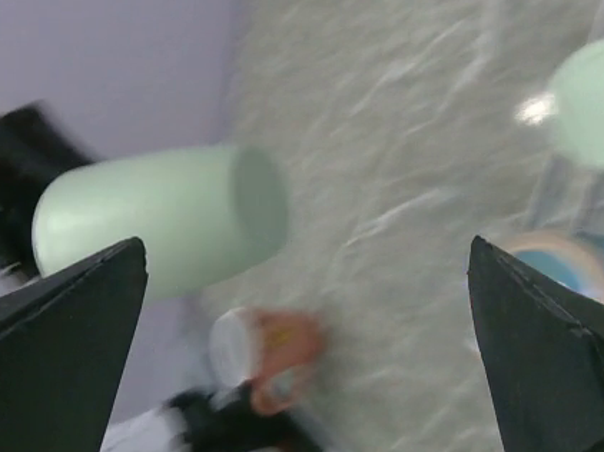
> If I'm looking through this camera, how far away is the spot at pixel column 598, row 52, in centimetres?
24.4 centimetres.
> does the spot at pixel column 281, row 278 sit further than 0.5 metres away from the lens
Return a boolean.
True
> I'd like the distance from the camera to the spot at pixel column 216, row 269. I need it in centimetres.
26.9 centimetres.
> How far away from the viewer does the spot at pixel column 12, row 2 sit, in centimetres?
70.5 centimetres.
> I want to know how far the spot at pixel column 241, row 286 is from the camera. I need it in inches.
33.0 inches.
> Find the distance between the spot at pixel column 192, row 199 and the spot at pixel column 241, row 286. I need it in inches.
23.3 inches.
